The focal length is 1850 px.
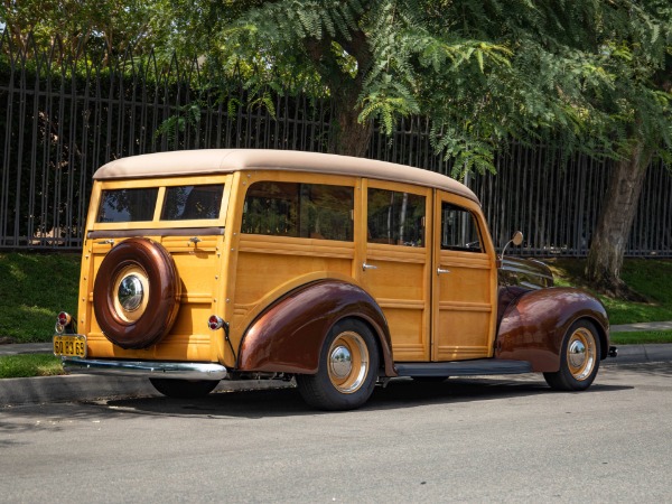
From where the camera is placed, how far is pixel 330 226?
14.8m

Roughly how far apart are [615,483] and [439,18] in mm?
11365

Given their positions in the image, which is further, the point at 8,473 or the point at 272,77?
the point at 272,77

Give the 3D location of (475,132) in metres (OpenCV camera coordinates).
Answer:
(1.50, -1.28, 19.85)

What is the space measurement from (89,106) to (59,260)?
2.05 m

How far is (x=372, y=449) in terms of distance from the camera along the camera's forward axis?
1140cm

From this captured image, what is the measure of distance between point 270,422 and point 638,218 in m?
25.4

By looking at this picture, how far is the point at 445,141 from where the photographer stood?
770 inches

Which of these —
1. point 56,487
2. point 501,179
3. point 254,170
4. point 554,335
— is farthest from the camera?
point 501,179

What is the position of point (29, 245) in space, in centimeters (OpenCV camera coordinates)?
(-384, -8, 2313)

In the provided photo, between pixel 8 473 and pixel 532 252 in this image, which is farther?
pixel 532 252

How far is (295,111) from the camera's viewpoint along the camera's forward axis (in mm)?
27280

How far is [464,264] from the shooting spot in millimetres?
16546

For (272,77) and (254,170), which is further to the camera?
(272,77)

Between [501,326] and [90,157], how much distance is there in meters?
8.88

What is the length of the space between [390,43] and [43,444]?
8.84m

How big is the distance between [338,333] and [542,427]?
190 centimetres

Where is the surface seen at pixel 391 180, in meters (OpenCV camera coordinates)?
(0.46, -0.60, 15.48)

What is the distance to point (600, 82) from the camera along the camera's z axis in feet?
68.0

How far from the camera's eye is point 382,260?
1528 cm

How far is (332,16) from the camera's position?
20.2 m

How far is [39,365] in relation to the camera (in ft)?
51.5

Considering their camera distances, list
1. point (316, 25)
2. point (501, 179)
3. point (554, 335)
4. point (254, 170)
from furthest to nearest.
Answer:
point (501, 179)
point (316, 25)
point (554, 335)
point (254, 170)
